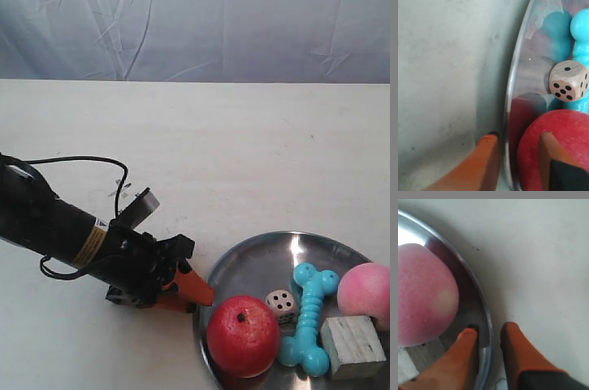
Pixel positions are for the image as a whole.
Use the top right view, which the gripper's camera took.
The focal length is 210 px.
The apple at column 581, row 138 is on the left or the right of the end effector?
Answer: Right, no doubt.
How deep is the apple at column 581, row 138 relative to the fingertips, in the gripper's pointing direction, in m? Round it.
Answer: 0.02m forward.
